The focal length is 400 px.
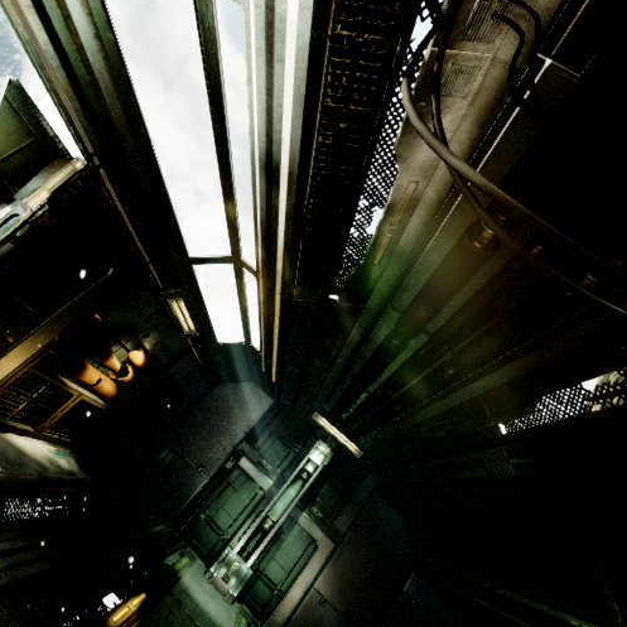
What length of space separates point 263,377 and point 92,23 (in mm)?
8818

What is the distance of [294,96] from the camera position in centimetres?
267

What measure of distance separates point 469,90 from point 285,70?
120 centimetres

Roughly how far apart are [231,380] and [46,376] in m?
6.48

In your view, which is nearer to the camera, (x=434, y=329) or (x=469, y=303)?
(x=469, y=303)

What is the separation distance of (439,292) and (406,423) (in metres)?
4.49

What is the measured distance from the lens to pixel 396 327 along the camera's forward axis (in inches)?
205

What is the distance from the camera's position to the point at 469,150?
9.34ft

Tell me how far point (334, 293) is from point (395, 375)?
2.03 meters

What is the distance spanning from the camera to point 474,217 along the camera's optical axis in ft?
11.7

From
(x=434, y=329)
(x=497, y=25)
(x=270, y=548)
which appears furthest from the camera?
(x=270, y=548)

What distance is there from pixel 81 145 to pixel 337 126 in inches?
95.0

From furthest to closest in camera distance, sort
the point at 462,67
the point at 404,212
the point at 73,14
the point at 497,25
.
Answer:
the point at 404,212
the point at 73,14
the point at 462,67
the point at 497,25

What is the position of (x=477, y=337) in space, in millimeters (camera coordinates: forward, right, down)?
(4630, 1870, 264)

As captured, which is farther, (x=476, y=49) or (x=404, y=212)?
(x=404, y=212)

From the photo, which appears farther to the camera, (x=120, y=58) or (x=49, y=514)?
(x=49, y=514)

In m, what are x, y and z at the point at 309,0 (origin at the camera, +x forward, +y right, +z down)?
(2.08, -0.02, -1.70)

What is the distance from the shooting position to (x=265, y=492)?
36.3ft

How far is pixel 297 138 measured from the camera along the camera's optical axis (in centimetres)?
296

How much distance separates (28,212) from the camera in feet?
11.3

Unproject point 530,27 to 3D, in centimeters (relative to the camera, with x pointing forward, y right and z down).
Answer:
(208, 117, -155)

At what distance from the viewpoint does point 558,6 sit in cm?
196

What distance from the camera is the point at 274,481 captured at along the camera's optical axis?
11190 millimetres
